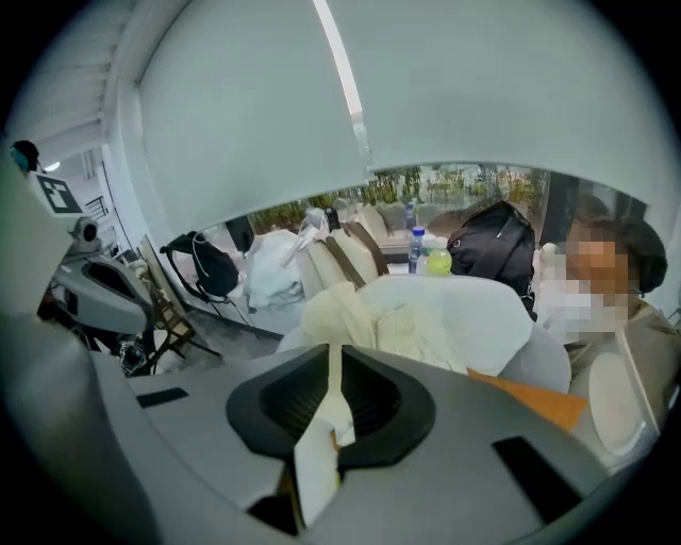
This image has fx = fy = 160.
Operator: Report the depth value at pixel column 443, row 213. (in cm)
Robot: Estimated at 79.1 cm.
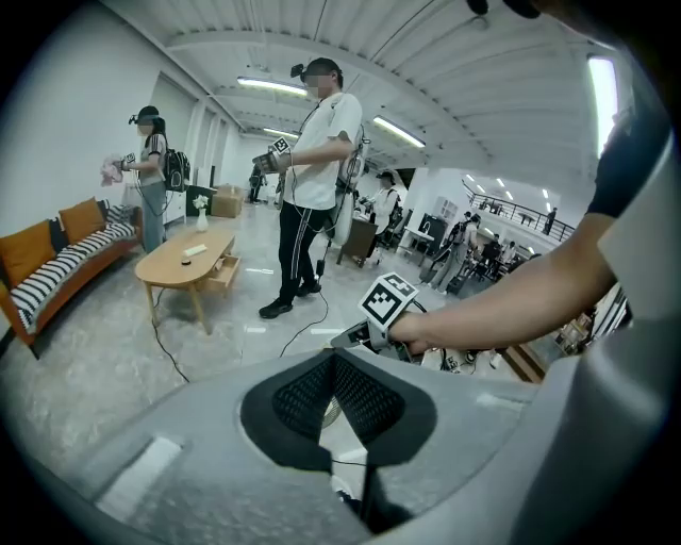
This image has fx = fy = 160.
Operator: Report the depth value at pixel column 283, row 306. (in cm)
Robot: Estimated at 125.4 cm.
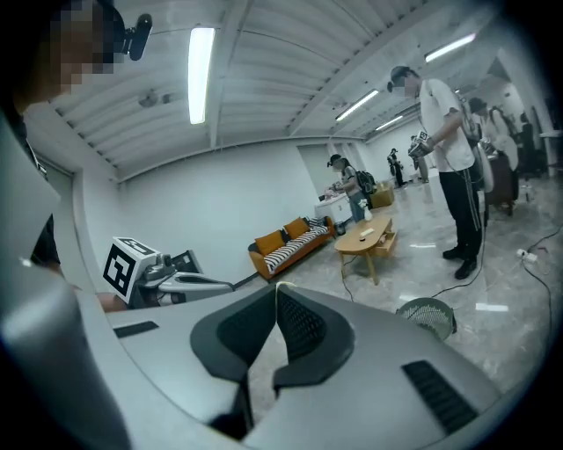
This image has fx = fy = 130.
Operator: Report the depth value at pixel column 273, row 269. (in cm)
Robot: Estimated at 195.8 cm.
